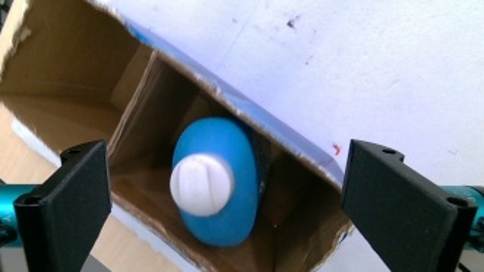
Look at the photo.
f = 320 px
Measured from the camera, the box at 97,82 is 34.4 centimeters away.
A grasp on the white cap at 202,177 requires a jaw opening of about 3.2 centimeters.
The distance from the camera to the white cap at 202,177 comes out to 15.7 centimeters.
